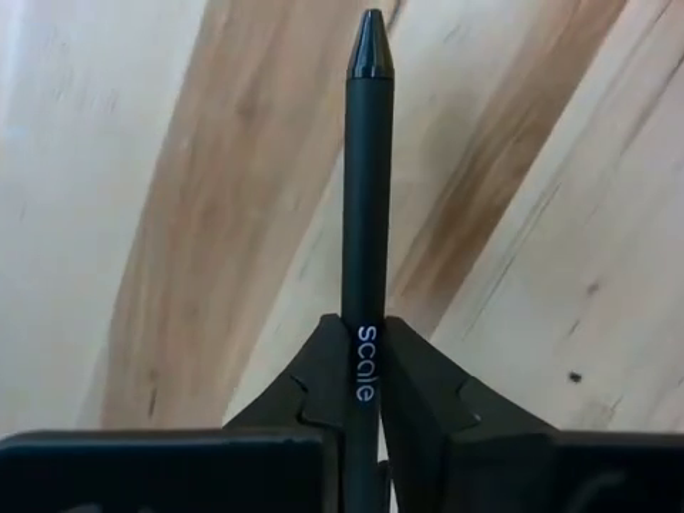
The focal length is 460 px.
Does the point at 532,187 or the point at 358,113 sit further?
the point at 532,187

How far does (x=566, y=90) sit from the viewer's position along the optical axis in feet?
0.37

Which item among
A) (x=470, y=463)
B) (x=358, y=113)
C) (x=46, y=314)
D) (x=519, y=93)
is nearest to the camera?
(x=470, y=463)

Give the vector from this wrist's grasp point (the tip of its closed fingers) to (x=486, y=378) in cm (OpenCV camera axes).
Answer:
(3.6, 1.6, 2.9)

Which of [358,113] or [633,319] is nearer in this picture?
[358,113]

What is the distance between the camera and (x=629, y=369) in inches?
5.25

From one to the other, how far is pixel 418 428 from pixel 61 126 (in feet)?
0.41

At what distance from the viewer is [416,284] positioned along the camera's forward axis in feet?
0.43

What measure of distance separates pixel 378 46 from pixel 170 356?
11.3 centimetres

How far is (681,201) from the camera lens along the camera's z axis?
11.9cm

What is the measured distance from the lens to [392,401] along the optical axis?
0.08 metres

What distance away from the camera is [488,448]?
0.05 meters

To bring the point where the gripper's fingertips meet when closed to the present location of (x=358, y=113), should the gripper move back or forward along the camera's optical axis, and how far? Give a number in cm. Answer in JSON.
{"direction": "back", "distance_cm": 2.0}

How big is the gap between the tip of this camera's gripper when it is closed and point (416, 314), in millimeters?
29

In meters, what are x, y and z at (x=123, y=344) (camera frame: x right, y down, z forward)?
(-0.072, 0.029, 0.148)

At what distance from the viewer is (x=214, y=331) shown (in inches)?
5.63

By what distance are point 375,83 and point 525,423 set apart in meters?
0.06

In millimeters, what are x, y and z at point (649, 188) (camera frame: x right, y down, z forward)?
(78, -17, 119)

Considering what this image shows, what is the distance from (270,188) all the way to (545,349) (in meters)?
0.09

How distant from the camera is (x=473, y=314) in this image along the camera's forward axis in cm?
13.3

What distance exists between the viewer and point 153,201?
5.22 inches

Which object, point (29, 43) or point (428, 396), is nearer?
point (428, 396)

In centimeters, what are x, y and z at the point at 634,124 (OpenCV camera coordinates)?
(7.2, -3.2, 11.5)

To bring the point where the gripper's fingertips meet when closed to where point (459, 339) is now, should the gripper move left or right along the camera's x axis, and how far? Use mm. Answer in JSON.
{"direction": "right", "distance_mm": 28}

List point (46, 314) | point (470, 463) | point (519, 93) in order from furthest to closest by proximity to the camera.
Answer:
point (46, 314) > point (519, 93) > point (470, 463)

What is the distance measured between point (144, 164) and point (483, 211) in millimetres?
95

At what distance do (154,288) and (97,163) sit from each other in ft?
0.13
